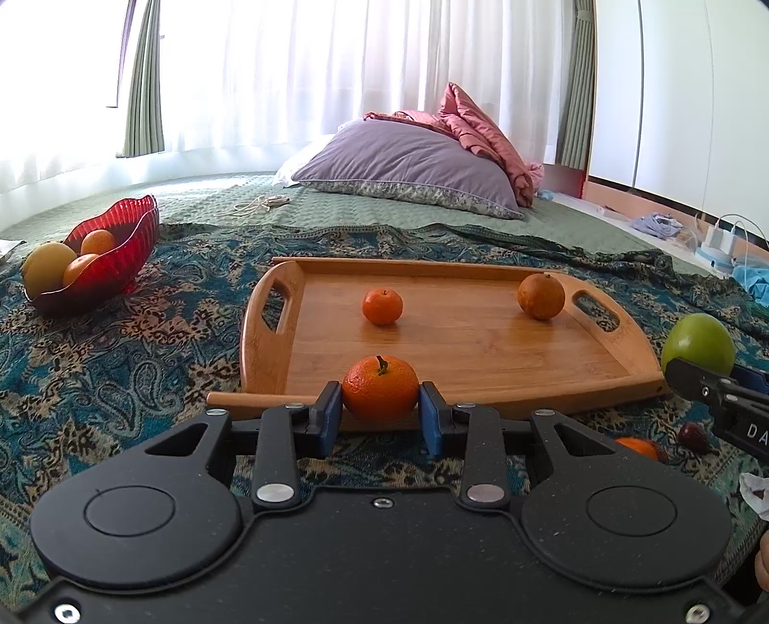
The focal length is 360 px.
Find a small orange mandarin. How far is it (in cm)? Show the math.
Position in the image: (381, 388)
Opposite edges: (379, 422), (381, 355)
Size in the image = √((381 − 379)² + (422 − 355)²) = 67 px
Real size ≈ 2.8 cm
Depth = focal length × real size ÷ size in the image = 360 × 2.8 ÷ 67 = 15.0 cm
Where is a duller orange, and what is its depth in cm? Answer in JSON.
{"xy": [541, 295], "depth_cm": 33.7}
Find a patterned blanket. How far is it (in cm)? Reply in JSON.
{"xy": [135, 346], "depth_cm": 26.0}
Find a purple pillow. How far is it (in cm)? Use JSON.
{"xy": [409, 168], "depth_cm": 96.7}
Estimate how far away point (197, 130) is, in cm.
142.5
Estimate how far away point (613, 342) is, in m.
0.302
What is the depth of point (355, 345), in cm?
29.0
